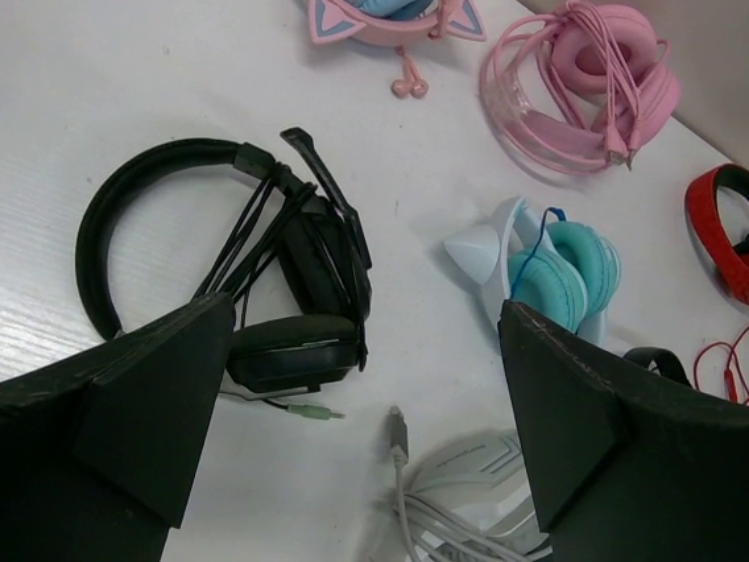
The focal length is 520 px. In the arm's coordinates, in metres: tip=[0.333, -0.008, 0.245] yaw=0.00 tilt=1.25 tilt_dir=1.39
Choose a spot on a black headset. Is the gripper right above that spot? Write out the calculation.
Black headset: pixel (230, 247)
Spot straight below the gripper: (201, 369)
Gap right in the image ≈ 0.004 m
Gap up in the image ≈ 0.078 m
Image right, in the arm's axes = (cos(yaw), sin(yaw)) = (cos(0.00), sin(0.00)) = (1.000, 0.000)
Image up, in the arm's axes = (-sin(yaw), cos(yaw)) = (0.000, 1.000)
Move = gap right × image right + gap up × image up = 0.004 × (1.000, 0.000) + 0.078 × (0.000, 1.000) = (0.004, 0.078) m
Target = tip + move = (0.333, -0.008) + (0.004, 0.078) = (0.337, 0.070) m
Distance to move = √(0.004² + 0.078²) = 0.078 m
Lined up (within 0.02 m)? 0.078 ≥ 0.02, so no
